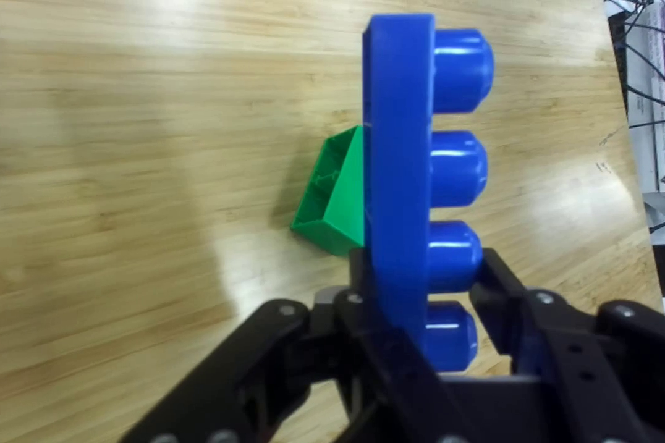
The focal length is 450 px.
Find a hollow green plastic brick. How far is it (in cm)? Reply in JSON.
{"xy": [328, 218], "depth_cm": 23.4}
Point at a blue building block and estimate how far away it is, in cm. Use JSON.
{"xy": [427, 65], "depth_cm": 12.7}
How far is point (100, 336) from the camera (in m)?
0.189
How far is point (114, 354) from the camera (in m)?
0.191
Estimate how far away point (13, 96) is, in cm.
17.8
